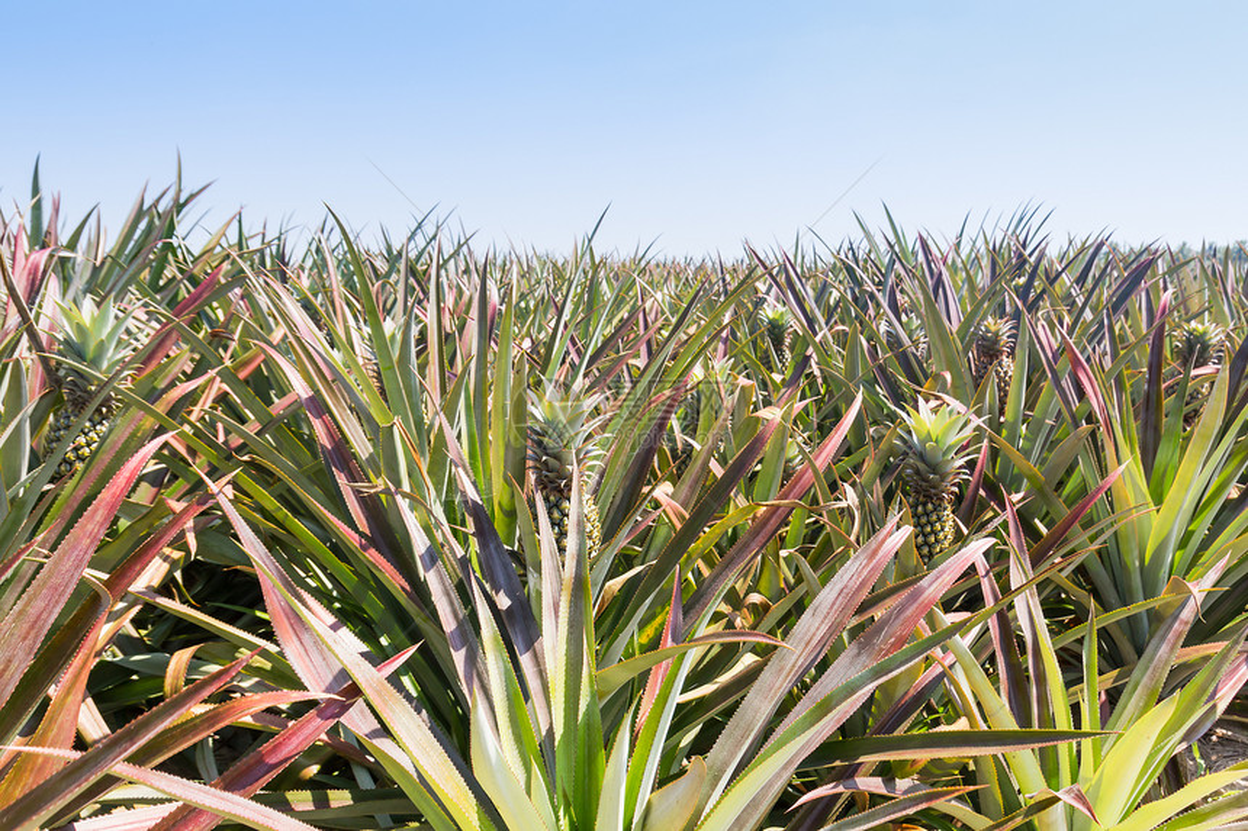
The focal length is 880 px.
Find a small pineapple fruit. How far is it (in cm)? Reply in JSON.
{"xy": [79, 387], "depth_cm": 144.5}
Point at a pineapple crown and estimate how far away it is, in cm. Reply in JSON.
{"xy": [562, 425], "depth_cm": 116.9}
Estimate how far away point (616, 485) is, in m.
1.310
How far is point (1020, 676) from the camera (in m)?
1.072
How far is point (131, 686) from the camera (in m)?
1.230
